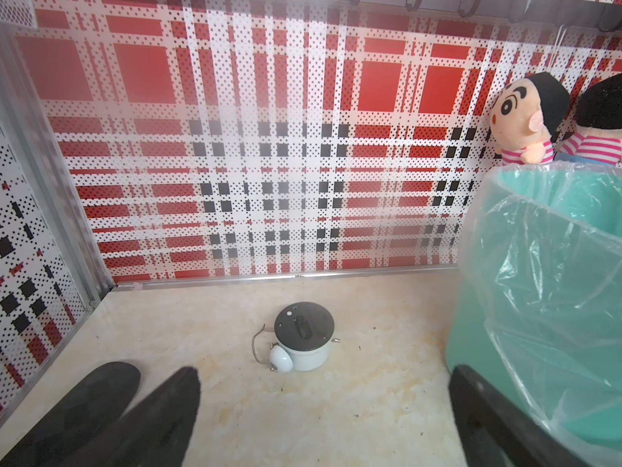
How much distance separates the camera from the small white alarm clock at <303, 335>?
Roughly 36.9 cm.
Say which is more distant from the camera: the spot at pixel <533, 342> or the spot at pixel <229, 388>.
The spot at pixel <229, 388>.
In this photo, does the spot at pixel <432, 252> lie less than 86 cm from the point the shot was taken from? True or false?
True.
depth of the spot at pixel <430, 236>
Roughly 61.5 cm.
What's the depth of the spot at pixel <559, 26> in this frame?
Roughly 38.8 cm.
